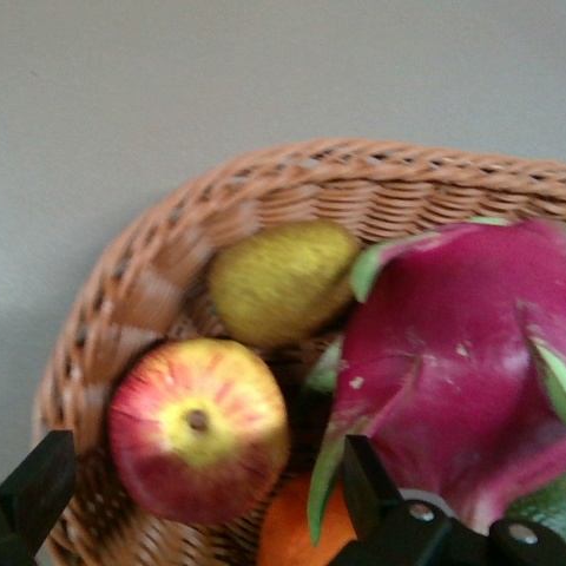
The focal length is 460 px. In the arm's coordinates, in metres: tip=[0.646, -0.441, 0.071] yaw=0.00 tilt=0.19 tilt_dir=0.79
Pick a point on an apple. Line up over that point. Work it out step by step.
Apple: pixel (197, 428)
Where the gripper would land: (209, 460)
Gap right in the image ≈ -0.004 m
Gap up in the image ≈ 0.011 m
Image right, in the arm's axes = (cos(yaw), sin(yaw)) = (cos(0.00), sin(0.00)) = (1.000, 0.000)
Image up, in the arm's axes = (-sin(yaw), cos(yaw)) = (0.000, 1.000)
Move = gap right × image right + gap up × image up = -0.004 × (1.000, 0.000) + 0.011 × (0.000, 1.000) = (-0.004, 0.011) m
Goal = tip + move = (0.646, -0.441) + (-0.004, 0.011) = (0.642, -0.430) m
Length of the move = √((-0.004)² + 0.011²) = 0.012 m
Already lined up (within 0.02 m)? 0.012 < 0.02, so yes
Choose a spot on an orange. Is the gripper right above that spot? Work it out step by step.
Orange: pixel (300, 537)
Where the gripper would land: (209, 460)
Gap right in the image ≈ 0.036 m
Gap up in the image ≈ -0.036 m
Image right, in the arm's axes = (cos(yaw), sin(yaw)) = (cos(0.00), sin(0.00)) = (1.000, 0.000)
Image up, in the arm's axes = (-sin(yaw), cos(yaw)) = (0.000, 1.000)
Move = gap right × image right + gap up × image up = 0.036 × (1.000, 0.000) + (-0.036) × (0.000, 1.000) = (0.036, -0.036) m
Goal = tip + move = (0.646, -0.441) + (0.036, -0.036) = (0.682, -0.477) m
Length of the move = √(0.036² + (-0.036)²) = 0.051 m
Lined up (within 0.02 m)? 0.051 ≥ 0.02, so no
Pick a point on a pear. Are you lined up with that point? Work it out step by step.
Pear: pixel (282, 282)
Where the gripper would land: (209, 460)
Gap right in the image ≈ 0.029 m
Gap up in the image ≈ 0.064 m
Image right, in the arm's axes = (cos(yaw), sin(yaw)) = (cos(0.00), sin(0.00)) = (1.000, 0.000)
Image up, in the arm's axes = (-sin(yaw), cos(yaw)) = (0.000, 1.000)
Move = gap right × image right + gap up × image up = 0.029 × (1.000, 0.000) + 0.064 × (0.000, 1.000) = (0.029, 0.064) m
Goal = tip + move = (0.646, -0.441) + (0.029, 0.064) = (0.675, -0.377) m
Length of the move = √(0.029² + 0.064²) = 0.070 m
Lined up (within 0.02 m)? 0.070 ≥ 0.02, so no
